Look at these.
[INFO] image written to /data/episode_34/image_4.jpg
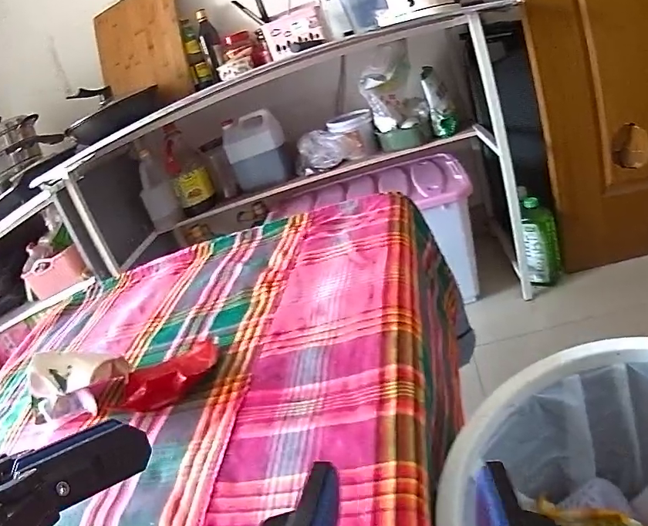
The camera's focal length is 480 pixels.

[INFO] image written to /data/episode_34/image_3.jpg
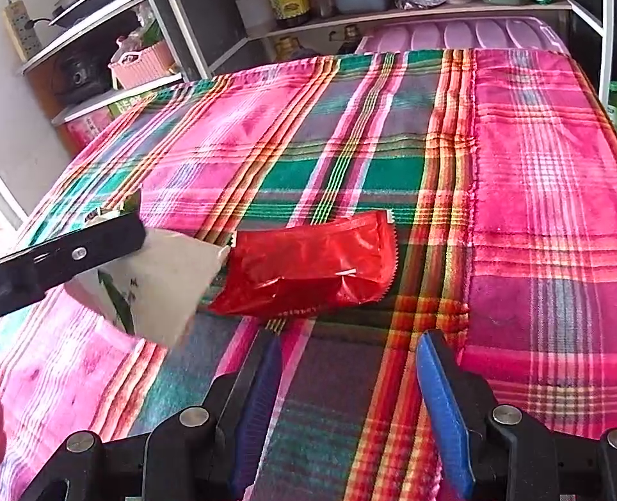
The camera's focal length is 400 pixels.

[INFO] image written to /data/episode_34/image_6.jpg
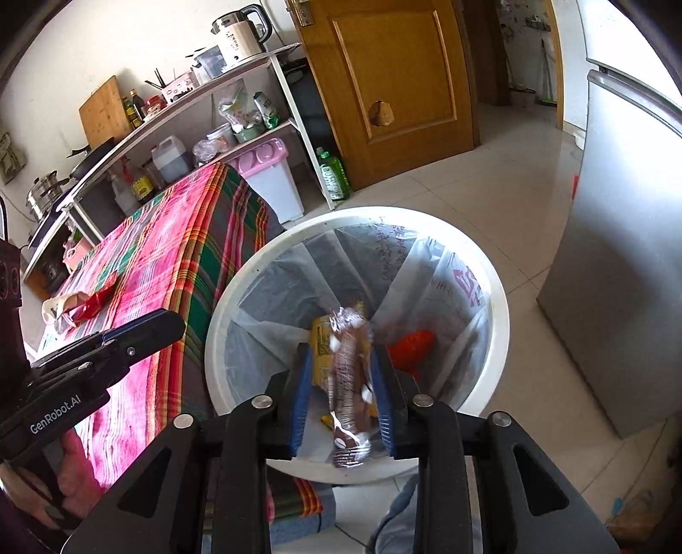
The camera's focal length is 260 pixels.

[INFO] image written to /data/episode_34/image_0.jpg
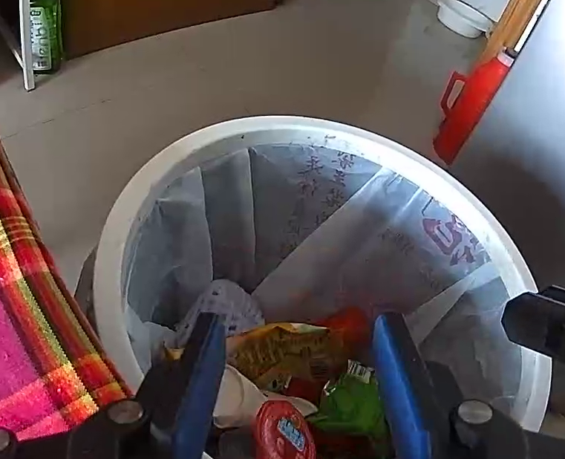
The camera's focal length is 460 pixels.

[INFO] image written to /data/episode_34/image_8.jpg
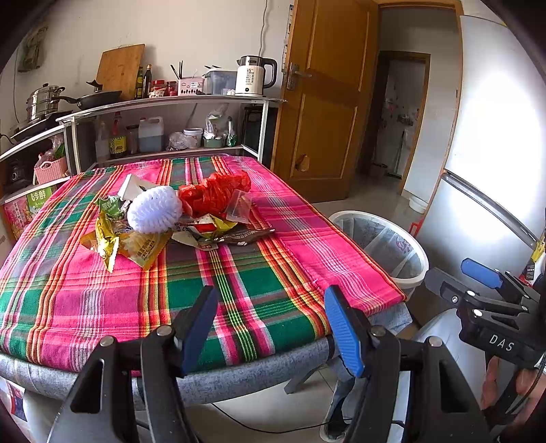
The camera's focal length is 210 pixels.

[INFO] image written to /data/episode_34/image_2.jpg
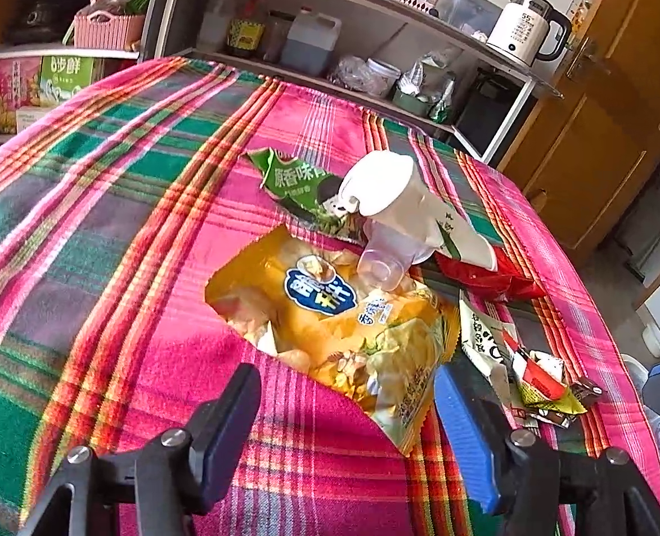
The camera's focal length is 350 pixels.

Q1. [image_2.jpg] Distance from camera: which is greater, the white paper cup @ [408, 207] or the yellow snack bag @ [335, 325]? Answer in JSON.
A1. {"result": "white paper cup"}

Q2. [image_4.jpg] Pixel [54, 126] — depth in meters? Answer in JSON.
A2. {"result_m": 1.43}

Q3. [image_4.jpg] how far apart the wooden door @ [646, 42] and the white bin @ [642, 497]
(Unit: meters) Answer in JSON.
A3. {"result_m": 1.07}

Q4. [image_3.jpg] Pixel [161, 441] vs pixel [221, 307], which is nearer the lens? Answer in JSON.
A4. {"result": "pixel [161, 441]"}

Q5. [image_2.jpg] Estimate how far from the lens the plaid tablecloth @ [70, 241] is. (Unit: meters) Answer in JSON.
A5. {"result_m": 0.14}

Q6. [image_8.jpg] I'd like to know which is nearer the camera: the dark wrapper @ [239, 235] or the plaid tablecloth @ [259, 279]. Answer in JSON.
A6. {"result": "plaid tablecloth"}

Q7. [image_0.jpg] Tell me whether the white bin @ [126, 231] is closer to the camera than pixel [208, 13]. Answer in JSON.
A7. {"result": true}

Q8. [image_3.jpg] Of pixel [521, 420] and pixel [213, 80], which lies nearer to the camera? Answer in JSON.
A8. {"result": "pixel [521, 420]"}

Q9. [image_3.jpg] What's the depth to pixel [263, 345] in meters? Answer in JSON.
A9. {"result_m": 0.11}

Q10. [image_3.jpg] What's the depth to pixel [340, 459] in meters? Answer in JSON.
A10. {"result_m": 0.13}

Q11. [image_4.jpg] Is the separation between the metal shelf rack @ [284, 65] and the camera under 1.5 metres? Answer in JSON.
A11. {"result": true}

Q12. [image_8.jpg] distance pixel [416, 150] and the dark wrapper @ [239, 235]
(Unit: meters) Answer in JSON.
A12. {"result_m": 2.63}

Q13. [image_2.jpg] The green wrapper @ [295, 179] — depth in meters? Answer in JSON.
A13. {"result_m": 0.21}

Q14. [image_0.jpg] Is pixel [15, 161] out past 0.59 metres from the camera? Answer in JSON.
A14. {"result": true}

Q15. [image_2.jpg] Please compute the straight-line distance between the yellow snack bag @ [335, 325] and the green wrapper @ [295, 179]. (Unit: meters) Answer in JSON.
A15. {"result_m": 0.10}

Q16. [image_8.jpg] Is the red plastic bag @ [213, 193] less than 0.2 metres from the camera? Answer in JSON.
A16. {"result": false}

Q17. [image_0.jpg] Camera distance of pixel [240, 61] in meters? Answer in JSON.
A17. {"result_m": 1.20}

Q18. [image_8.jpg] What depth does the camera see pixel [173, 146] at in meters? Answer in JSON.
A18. {"result_m": 1.09}

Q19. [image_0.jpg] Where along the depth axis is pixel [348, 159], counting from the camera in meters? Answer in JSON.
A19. {"result_m": 0.30}

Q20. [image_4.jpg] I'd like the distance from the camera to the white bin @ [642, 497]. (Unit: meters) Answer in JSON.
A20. {"result_m": 0.28}

